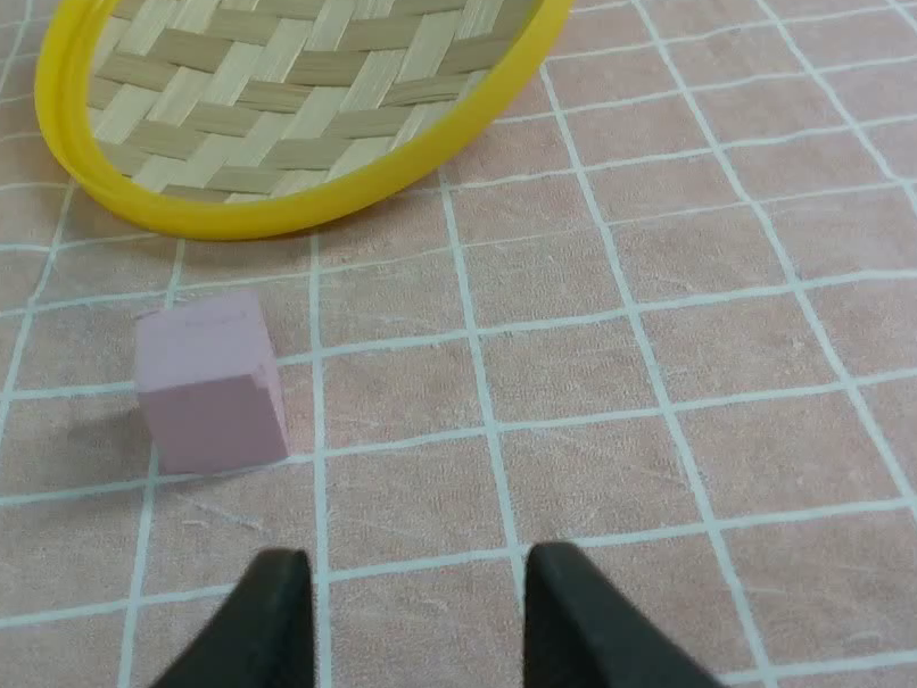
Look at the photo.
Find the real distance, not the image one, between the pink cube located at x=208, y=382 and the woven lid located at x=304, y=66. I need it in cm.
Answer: 19.3 cm
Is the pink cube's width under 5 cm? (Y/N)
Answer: Y
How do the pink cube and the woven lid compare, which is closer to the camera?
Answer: The pink cube
